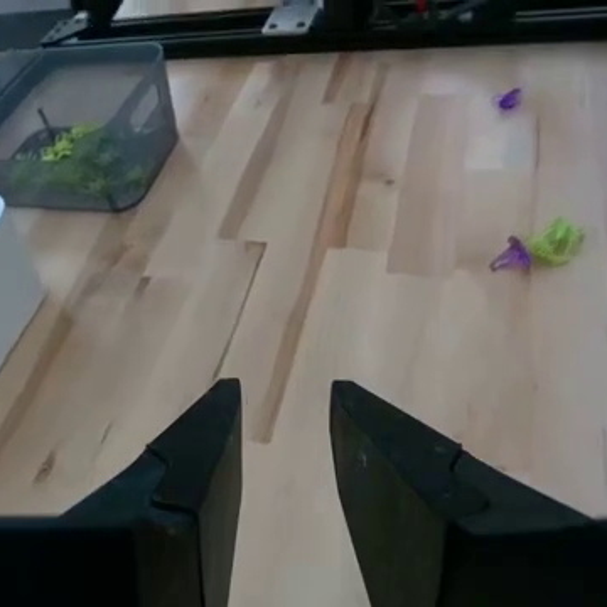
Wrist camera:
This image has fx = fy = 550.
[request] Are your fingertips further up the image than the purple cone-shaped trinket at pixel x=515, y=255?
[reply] No.
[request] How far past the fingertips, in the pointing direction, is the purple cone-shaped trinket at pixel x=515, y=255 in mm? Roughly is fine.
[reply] About 246 mm.
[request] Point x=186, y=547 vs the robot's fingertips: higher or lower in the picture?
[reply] Lower.
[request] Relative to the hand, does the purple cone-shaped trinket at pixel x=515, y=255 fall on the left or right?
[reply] Right.
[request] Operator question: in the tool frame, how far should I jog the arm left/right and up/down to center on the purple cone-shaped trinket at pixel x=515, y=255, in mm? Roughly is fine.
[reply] Right 168 mm / down 32 mm.
